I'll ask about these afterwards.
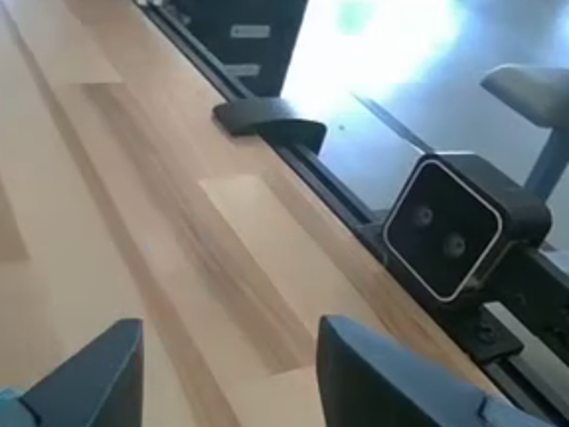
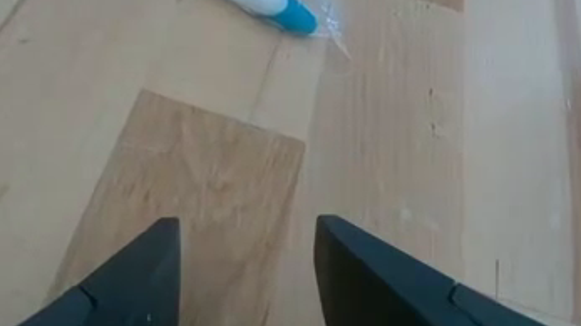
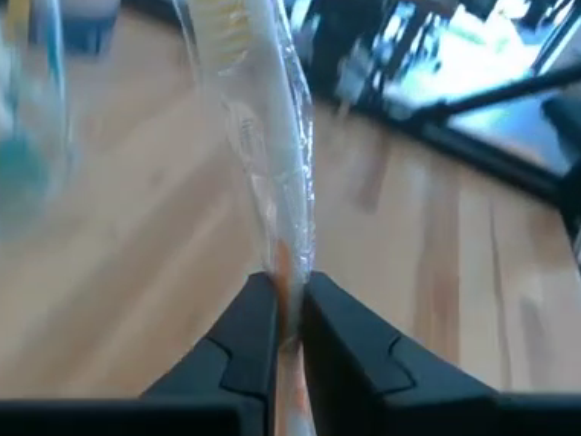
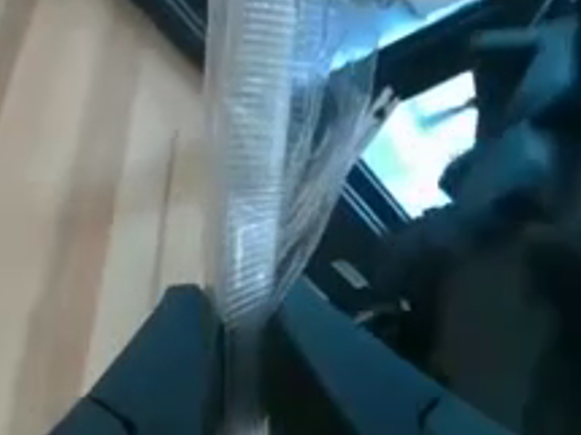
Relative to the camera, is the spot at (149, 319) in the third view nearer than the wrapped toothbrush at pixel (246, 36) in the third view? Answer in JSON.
{"answer": false}

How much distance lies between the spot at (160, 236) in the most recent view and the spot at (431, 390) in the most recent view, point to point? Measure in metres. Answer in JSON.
{"answer_m": 0.45}

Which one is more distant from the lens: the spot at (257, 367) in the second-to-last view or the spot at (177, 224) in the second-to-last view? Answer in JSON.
{"answer": "spot at (177, 224) in the second-to-last view"}

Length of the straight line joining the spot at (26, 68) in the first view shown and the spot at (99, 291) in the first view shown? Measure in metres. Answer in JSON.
{"answer_m": 0.18}

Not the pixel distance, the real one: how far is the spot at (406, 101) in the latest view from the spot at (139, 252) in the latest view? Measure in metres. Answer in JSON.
{"answer_m": 0.26}

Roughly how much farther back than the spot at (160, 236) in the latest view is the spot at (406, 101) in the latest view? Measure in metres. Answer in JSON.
{"answer_m": 0.14}

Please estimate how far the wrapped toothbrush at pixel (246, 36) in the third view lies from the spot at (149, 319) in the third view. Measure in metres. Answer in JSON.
{"answer_m": 0.25}

